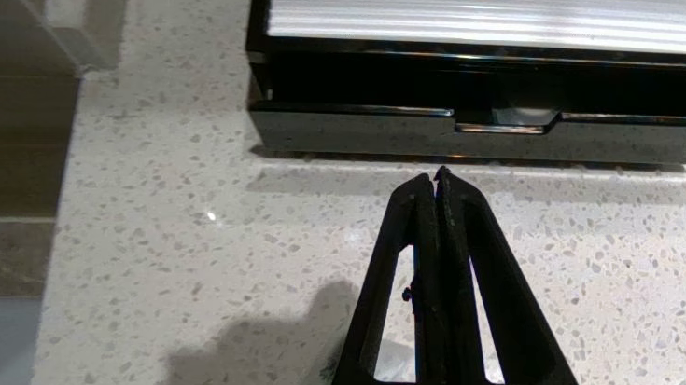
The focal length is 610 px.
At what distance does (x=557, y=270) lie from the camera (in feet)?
0.918

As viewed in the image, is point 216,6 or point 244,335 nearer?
point 244,335

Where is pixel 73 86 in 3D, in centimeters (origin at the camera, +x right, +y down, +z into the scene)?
(-14.2, -5.6, 33.4)

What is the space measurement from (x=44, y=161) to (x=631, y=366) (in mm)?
392

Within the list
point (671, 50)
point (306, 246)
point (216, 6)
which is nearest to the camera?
point (671, 50)

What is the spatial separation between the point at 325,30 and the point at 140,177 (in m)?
0.121

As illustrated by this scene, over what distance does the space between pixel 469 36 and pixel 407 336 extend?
12.7 cm

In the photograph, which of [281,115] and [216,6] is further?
[216,6]

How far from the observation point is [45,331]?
0.914ft

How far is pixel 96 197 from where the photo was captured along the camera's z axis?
30.1 centimetres

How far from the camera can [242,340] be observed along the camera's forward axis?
274 mm

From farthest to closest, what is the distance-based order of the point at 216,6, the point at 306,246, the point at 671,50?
the point at 216,6 > the point at 306,246 > the point at 671,50

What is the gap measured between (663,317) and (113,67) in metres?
0.297

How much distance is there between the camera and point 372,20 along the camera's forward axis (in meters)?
0.252

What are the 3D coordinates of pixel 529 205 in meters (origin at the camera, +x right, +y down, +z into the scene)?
(0.091, 0.007, 0.292)

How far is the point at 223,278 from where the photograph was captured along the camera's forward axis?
0.285 meters

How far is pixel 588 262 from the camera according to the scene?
0.281 metres

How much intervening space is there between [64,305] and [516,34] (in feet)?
0.760

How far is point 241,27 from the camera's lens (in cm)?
33.3

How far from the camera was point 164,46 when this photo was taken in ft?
1.084

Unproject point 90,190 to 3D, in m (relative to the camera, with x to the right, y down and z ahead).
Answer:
(-0.122, 0.000, 0.302)

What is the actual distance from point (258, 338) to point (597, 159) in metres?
0.180

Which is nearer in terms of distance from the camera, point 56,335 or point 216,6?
point 56,335
